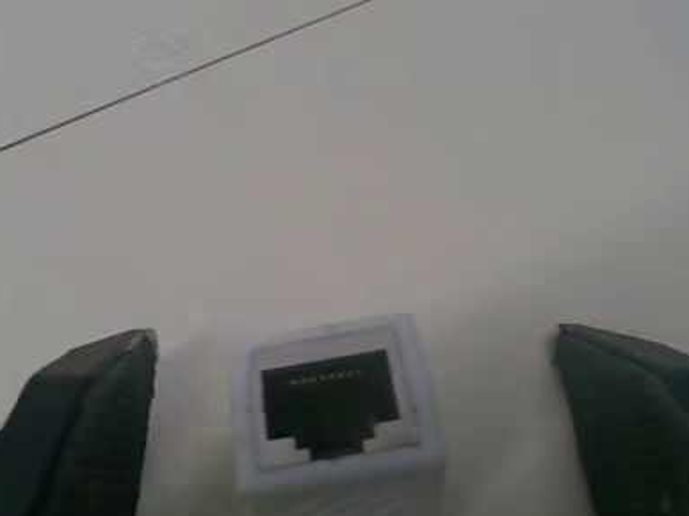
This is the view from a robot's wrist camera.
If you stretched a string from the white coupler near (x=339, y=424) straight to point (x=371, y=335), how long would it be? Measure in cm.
1.1 cm
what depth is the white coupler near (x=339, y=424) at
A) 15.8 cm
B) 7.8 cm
B
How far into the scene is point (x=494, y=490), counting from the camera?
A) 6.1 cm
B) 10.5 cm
B
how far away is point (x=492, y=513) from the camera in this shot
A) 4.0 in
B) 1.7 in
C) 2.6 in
A
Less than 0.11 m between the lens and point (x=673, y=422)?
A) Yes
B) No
A
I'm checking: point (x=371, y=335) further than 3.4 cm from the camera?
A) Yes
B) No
A
